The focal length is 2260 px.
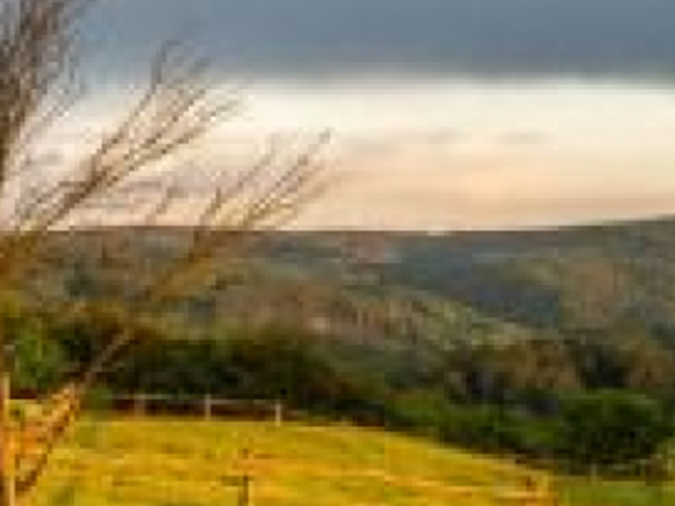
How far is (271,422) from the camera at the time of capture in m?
70.4

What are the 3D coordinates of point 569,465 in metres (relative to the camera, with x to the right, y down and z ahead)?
(7.55, 6.91, 73.91)

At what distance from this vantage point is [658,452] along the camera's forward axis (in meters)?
72.9

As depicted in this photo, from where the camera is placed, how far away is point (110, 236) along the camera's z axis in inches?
1075

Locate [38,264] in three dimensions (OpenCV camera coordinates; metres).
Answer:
(-3.52, 0.13, 26.52)

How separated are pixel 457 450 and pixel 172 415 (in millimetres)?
11469

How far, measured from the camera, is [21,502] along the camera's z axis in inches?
1055

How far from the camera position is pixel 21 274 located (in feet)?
86.4

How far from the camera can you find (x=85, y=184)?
26690 millimetres

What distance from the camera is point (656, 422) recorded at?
74902mm

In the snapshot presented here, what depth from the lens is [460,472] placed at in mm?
63167

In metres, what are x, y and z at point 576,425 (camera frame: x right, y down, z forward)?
(8.13, 5.87, 77.20)

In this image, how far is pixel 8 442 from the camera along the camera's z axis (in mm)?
26863
